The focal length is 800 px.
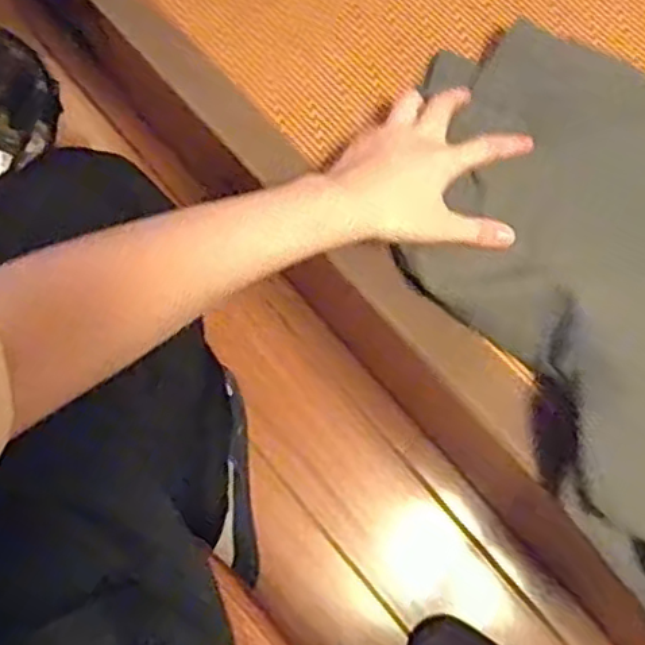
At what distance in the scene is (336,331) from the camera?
0.996m

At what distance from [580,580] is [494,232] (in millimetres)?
564

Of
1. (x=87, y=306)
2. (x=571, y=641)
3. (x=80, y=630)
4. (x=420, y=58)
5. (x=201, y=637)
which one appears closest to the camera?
(x=87, y=306)

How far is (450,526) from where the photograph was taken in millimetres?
1001

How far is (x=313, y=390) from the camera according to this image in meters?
1.006

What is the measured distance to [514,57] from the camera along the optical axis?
590 mm

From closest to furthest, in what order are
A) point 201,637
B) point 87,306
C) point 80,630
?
point 87,306, point 80,630, point 201,637

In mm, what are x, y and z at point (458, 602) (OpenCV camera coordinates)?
(157, 312, 986)

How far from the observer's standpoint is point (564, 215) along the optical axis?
601mm

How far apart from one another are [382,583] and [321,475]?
139mm

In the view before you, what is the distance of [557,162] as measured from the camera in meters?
0.599

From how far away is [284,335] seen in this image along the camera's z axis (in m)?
0.987

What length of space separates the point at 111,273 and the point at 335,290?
0.606m

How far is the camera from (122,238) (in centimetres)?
40.0

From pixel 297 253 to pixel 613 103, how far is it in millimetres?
299

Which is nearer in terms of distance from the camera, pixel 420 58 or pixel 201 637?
pixel 201 637

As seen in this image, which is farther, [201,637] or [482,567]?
[482,567]

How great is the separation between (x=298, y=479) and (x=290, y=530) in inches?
2.30

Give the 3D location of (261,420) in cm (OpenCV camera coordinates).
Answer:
(-7.3, 11.1, 99.7)

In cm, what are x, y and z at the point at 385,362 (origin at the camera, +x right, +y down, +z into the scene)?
(7.8, 4.4, 100.6)

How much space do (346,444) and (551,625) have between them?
11.76 inches

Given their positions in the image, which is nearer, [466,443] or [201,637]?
[201,637]

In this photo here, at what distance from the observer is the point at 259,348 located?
0.984 meters
